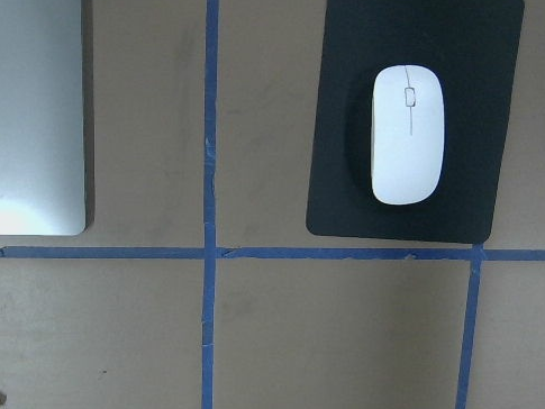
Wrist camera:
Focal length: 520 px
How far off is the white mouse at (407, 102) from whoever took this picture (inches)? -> 16.3 inches.
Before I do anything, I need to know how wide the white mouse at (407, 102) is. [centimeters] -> 5.8 centimeters.
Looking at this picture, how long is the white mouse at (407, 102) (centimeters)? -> 11.1 centimeters.
